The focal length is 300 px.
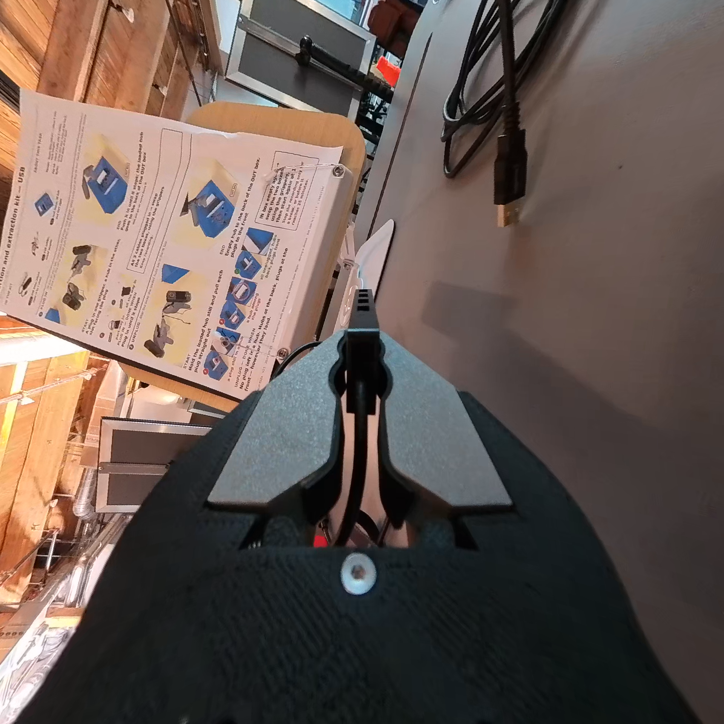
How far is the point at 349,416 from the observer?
348mm

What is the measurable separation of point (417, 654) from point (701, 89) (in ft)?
0.613

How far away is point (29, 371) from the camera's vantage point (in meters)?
3.823

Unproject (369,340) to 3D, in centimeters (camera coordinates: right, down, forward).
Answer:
(0.2, -0.7, 10.3)

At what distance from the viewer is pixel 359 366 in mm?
106

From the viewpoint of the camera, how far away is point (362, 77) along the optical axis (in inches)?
28.57

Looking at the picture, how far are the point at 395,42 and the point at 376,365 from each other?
2.990 m

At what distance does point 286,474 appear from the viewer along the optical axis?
70mm

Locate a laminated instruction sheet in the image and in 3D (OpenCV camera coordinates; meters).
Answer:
(157,243), at (-0.240, -0.139, 0.356)

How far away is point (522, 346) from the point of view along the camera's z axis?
0.149 meters

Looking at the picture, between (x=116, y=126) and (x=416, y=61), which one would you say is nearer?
(x=116, y=126)

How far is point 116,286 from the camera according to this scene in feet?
1.195

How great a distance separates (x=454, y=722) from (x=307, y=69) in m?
1.019

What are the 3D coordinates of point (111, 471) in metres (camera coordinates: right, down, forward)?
(-0.577, 0.251, 0.699)

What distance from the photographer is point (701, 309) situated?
9.0 centimetres

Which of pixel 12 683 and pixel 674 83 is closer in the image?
pixel 674 83

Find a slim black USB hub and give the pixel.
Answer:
[364,313]

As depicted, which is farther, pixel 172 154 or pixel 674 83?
pixel 172 154

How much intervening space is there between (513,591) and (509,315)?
0.140 metres
